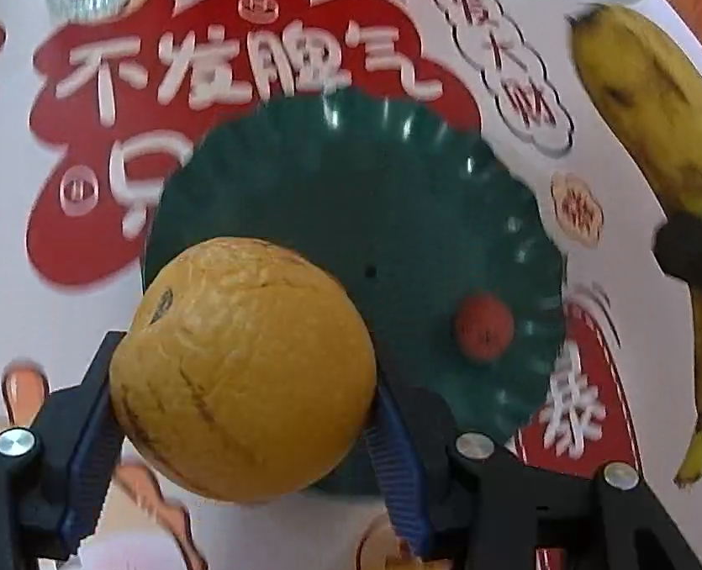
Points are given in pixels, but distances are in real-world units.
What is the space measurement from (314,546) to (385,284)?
14.6cm

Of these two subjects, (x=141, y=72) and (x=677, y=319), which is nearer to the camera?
(x=141, y=72)

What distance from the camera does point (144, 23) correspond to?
33.6 centimetres

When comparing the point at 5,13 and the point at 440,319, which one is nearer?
the point at 440,319

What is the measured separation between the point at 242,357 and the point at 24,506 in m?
0.043

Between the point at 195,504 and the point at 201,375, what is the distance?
0.606 feet

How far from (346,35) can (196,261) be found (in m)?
0.337

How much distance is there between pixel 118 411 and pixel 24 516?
30 mm

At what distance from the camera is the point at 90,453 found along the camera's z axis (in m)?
0.074

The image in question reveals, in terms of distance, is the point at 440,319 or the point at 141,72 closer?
the point at 440,319

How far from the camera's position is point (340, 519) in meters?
0.246

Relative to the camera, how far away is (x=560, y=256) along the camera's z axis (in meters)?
0.304

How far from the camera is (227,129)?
0.930 feet

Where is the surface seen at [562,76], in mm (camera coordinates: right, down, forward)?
(201, -177, 417)

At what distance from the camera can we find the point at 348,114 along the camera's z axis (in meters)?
0.310

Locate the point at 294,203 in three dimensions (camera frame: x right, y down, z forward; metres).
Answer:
(-0.032, -0.047, 0.294)

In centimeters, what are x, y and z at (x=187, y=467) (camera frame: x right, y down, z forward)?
(-2.7, 3.2, 8.3)

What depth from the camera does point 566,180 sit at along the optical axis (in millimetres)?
367

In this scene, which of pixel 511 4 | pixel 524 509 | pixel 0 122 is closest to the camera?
pixel 524 509

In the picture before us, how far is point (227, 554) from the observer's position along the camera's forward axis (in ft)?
0.744

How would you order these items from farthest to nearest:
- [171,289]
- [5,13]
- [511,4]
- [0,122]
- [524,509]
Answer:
[511,4] > [5,13] > [0,122] > [171,289] > [524,509]

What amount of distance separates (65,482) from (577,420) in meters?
0.302

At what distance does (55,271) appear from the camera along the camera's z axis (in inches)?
10.03
